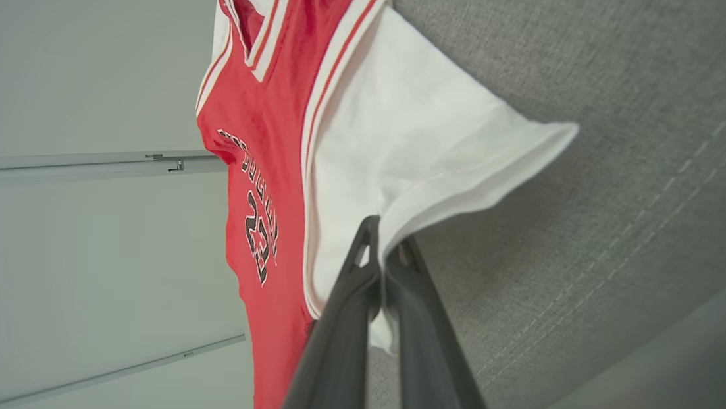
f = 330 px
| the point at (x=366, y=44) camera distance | 14 centimeters |
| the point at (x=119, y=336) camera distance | 97 centimeters |
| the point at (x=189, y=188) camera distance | 80 centimeters |
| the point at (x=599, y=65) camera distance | 9 centimeters |
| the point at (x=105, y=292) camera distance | 85 centimeters |
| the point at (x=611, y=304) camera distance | 11 centimeters |
